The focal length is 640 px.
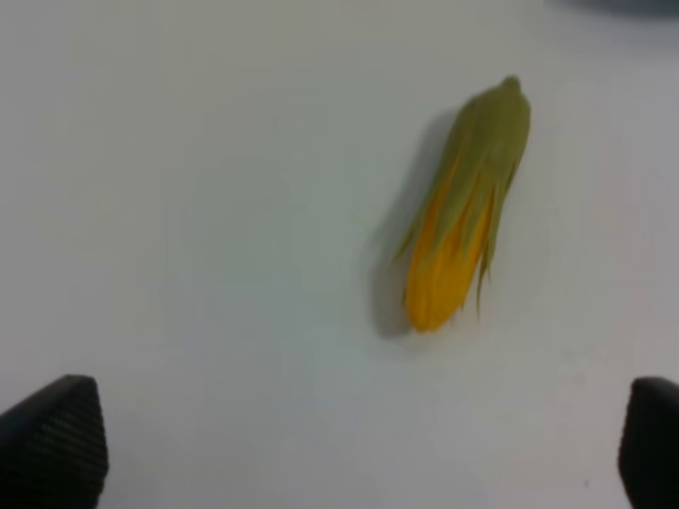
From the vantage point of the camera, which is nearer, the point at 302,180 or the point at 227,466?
the point at 227,466

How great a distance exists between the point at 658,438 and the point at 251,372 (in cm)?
30.7

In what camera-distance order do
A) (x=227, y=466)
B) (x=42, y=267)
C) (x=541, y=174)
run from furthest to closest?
(x=541, y=174) → (x=42, y=267) → (x=227, y=466)

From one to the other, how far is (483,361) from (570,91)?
9.10 inches

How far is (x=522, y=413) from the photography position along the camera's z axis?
38.9 cm

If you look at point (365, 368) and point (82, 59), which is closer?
point (365, 368)

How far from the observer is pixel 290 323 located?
41.1cm

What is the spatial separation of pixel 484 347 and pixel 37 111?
356 mm

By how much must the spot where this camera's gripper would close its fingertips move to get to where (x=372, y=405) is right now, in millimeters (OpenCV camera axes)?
(13, 58, 264)

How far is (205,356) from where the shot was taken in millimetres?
398

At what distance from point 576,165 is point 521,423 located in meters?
0.199

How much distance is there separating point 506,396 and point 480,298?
0.219 ft

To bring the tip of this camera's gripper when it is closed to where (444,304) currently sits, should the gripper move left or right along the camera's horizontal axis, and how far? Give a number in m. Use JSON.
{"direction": "right", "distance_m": 0.055}

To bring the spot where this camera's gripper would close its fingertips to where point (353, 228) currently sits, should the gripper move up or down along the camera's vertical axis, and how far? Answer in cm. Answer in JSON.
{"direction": "up", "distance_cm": 5.1}

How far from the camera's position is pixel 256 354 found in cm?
40.0

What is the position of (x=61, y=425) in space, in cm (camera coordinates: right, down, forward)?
(-4.6, 2.7, 10.5)

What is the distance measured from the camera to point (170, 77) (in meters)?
0.490

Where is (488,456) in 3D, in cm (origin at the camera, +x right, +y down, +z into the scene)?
(8.3, 11.5, 37.5)

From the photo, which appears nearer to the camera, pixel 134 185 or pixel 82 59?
pixel 134 185

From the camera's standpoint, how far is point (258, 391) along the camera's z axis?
0.389m

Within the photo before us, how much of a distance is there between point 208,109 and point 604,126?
11.65 inches

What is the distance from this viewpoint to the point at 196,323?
408 millimetres

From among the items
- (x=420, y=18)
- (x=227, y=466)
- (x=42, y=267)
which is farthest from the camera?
(x=420, y=18)

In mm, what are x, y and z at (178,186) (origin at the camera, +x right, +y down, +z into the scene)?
(-116, -50, 449)

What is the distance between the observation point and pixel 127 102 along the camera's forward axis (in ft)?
1.566

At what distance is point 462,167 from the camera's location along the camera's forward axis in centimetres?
41.6

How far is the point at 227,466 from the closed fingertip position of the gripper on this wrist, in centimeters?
26.8
